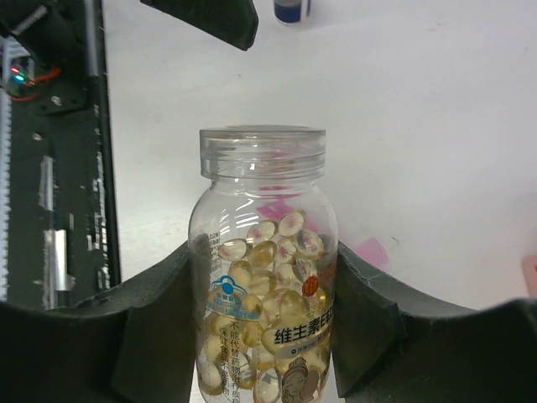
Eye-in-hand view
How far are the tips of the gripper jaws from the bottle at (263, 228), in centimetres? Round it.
6

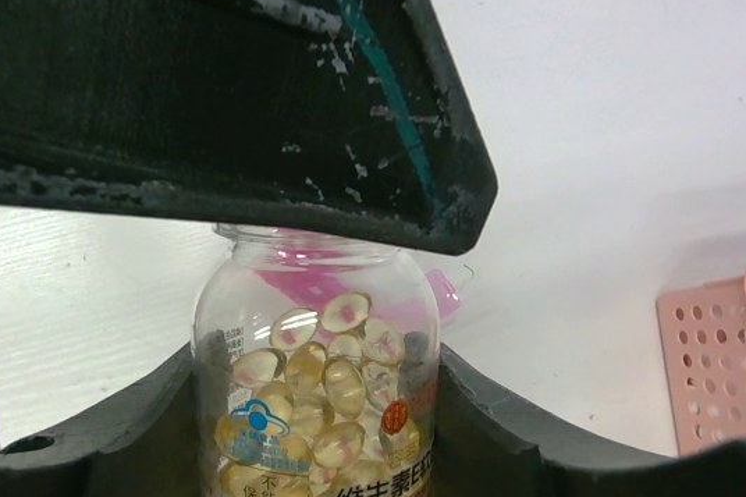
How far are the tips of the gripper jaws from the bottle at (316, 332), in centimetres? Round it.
5

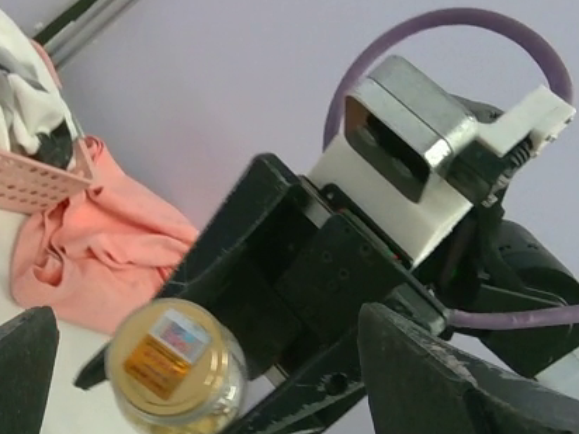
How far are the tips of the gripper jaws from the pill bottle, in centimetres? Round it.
3

